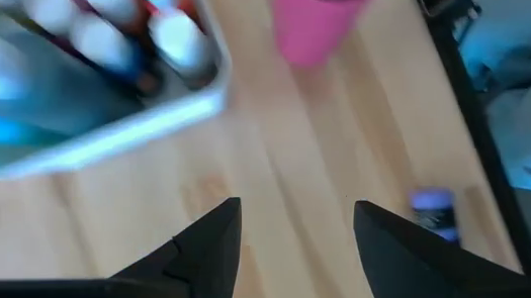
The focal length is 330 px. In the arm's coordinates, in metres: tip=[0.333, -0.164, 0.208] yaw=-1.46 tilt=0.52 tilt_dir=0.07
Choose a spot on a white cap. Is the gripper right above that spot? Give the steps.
White cap: at (51, 7)
Where the gripper would land: (276, 212)
Offset right in the image ≈ -0.148 m
Offset up in the image ≈ 0.130 m
Image right, in the arm's axes = (cos(yaw), sin(yaw)) = (cos(-1.46), sin(-1.46)) = (0.111, -0.994)
Image up, in the arm's axes = (-sin(yaw), cos(yaw)) = (0.994, 0.111)
Move = offset right × image right + offset up × image up = -0.148 × (0.111, -0.994) + 0.130 × (0.994, 0.111) = (0.113, 0.162) m
New position = tip + move = (0.333, -0.164) + (0.113, 0.162) = (0.446, -0.002) m
Distance to move = √(0.113² + 0.162²) = 0.198 m
Lined up (within 0.02 m)? 0.198 ≥ 0.02, so no
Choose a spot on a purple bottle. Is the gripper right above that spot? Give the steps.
Purple bottle: at (433, 199)
Where the gripper would land: (276, 212)
Offset right in the image ≈ 0.131 m
Offset up in the image ≈ 0.010 m
Image right, in the arm's axes = (cos(yaw), sin(yaw)) = (cos(-1.46), sin(-1.46)) = (0.111, -0.994)
Image up, in the arm's axes = (-sin(yaw), cos(yaw)) = (0.994, 0.111)
Move = offset right × image right + offset up × image up = 0.131 × (0.111, -0.994) + 0.010 × (0.994, 0.111) = (0.024, -0.129) m
New position = tip + move = (0.333, -0.164) + (0.024, -0.129) = (0.357, -0.293) m
Distance to move = √(0.024² + (-0.129)²) = 0.131 m
Lined up (within 0.02 m)? 0.131 ≥ 0.02, so no
